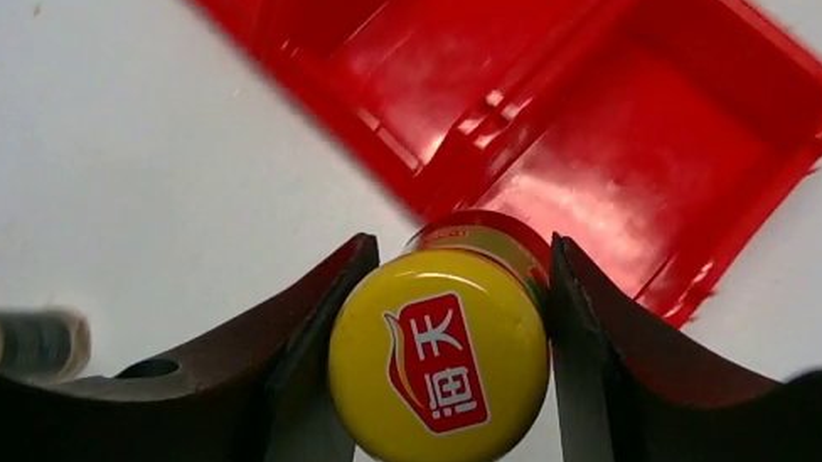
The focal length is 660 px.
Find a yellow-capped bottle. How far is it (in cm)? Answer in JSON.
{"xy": [437, 358], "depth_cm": 9.5}
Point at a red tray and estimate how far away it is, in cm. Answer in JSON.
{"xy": [662, 105], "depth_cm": 37.5}
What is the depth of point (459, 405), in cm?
9.5
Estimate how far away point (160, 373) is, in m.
0.072
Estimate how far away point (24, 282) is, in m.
0.362
